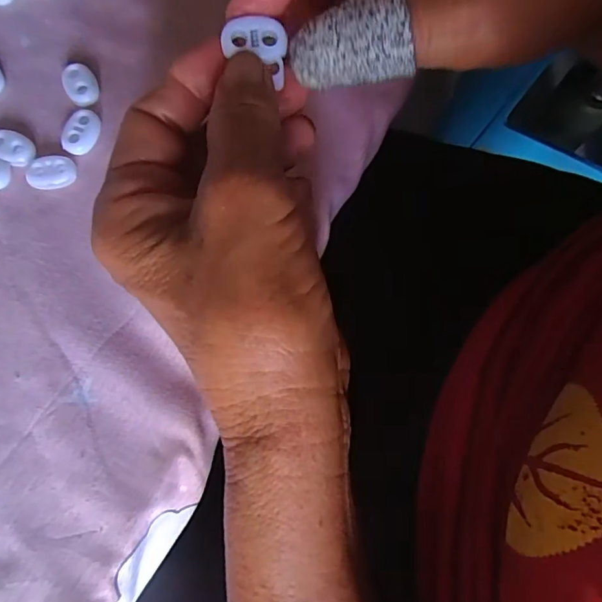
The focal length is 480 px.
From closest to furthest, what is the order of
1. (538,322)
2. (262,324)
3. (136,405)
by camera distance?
(262,324), (538,322), (136,405)

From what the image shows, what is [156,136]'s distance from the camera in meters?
0.162

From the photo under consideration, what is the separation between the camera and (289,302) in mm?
125

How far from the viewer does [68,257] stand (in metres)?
0.220

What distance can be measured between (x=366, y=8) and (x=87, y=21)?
0.551 feet

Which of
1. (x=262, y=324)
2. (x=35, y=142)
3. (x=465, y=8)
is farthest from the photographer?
(x=35, y=142)

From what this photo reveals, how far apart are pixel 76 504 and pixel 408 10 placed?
8.67 inches

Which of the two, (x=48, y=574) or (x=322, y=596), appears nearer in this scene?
(x=322, y=596)

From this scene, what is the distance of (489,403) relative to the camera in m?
0.176

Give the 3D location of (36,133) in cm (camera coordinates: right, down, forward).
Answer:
(-12.8, -8.1, 23.4)

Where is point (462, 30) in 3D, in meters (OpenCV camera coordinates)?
(0.050, -0.084, 0.153)

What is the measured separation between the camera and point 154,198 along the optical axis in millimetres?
148

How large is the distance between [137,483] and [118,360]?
53 mm

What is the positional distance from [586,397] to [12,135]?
0.843 ft

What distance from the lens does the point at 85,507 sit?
0.197 metres

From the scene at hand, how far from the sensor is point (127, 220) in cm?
14.4

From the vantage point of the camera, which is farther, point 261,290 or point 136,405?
point 136,405

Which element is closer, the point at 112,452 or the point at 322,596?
the point at 322,596

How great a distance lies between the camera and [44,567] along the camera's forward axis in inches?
7.54

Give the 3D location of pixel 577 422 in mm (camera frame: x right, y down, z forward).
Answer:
(74, 33, 129)

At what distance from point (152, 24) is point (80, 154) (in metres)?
0.080

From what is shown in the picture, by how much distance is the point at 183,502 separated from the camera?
21.3 centimetres
